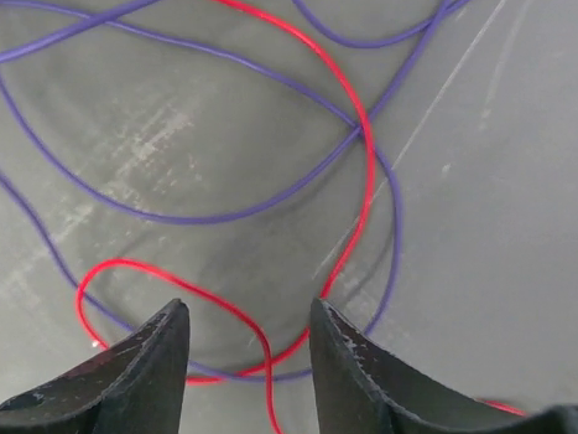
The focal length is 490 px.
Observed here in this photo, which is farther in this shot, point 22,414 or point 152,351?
point 152,351

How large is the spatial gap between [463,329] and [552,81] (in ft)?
0.284

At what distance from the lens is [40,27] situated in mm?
145

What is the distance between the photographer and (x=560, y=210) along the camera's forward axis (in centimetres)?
16.8

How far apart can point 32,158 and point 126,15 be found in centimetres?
5.3

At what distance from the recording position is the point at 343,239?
16.3 centimetres

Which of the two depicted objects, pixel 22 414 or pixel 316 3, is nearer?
pixel 22 414

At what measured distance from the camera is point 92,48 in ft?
0.483

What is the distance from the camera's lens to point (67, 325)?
15.9 cm

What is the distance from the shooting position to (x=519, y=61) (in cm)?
16.0

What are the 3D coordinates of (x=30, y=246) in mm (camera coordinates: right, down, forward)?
(-85, 10, 154)

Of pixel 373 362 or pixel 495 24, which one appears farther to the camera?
pixel 495 24

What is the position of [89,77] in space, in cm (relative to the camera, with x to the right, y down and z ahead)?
(-6.2, -4.3, 14.8)

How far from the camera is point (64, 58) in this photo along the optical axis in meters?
0.147

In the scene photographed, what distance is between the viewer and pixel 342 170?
0.160m

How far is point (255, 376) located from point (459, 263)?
8.1 centimetres

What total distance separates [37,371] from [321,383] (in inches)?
4.20
